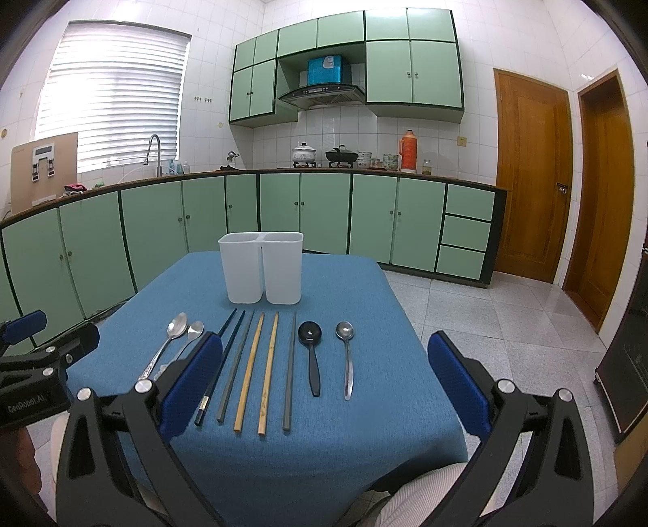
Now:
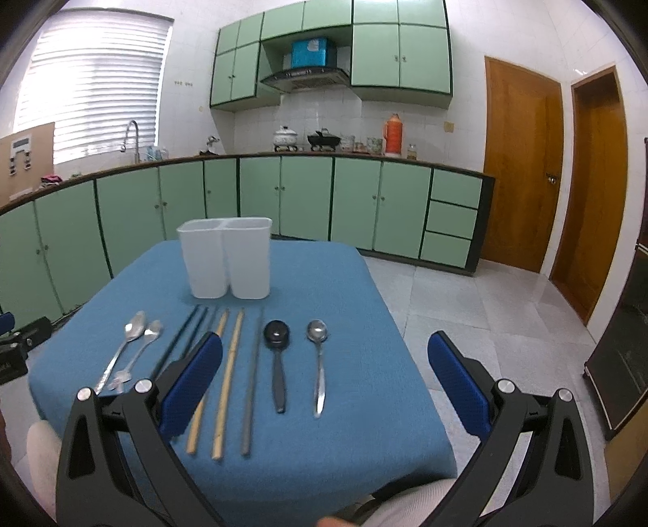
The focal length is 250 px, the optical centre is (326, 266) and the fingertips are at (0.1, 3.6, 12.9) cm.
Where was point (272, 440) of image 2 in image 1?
[308, 419]
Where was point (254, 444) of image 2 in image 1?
[293, 422]
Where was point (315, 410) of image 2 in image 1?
[345, 394]
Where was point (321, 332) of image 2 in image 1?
[349, 331]
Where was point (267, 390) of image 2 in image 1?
[303, 378]
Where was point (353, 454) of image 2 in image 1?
[378, 430]
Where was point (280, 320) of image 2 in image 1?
[313, 321]
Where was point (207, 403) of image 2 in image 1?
[250, 390]
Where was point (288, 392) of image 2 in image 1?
[322, 380]
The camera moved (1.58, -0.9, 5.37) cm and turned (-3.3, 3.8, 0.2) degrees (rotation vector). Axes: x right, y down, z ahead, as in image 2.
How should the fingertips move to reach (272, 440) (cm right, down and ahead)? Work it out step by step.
Match in image 1: (308, 419)
Lens distortion: too large to triangulate
Depth ≈ 18.0 cm
Right of the camera ≈ -4.8 cm
Down from the camera ≈ 15.6 cm
From the fingertips = (right, down, depth) - fingertips = (-4.8, 15.6, 18.0) - (0.1, 3.6, 12.9) = (-4.9, 12.0, 5.1) cm
Between the fingers? no
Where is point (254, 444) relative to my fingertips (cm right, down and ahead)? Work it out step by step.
Match in image 1: (293, 422)
Lens distortion: too large to triangulate
Depth ≈ 17.3 cm
Right of the camera ≈ -6.4 cm
Down from the camera ≈ 15.8 cm
From the fingertips = (right, down, depth) - fingertips = (-6.4, 15.8, 17.3) - (0.1, 3.6, 12.9) = (-6.5, 12.2, 4.4) cm
Between the fingers? no
